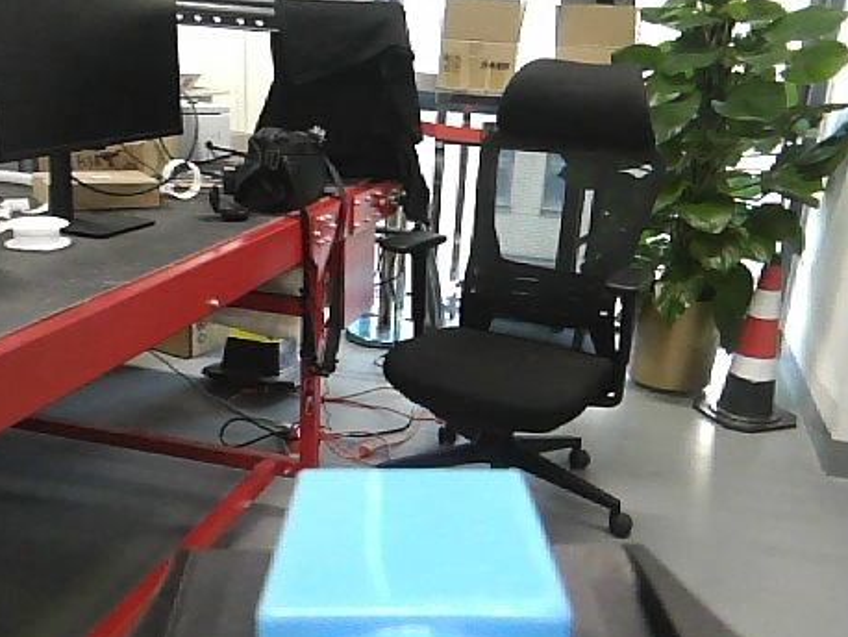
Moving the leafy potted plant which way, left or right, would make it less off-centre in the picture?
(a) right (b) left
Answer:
b
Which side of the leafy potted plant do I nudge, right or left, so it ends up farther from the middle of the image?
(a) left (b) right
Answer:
a
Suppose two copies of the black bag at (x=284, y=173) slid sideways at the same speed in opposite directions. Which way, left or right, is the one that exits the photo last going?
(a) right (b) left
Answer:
a
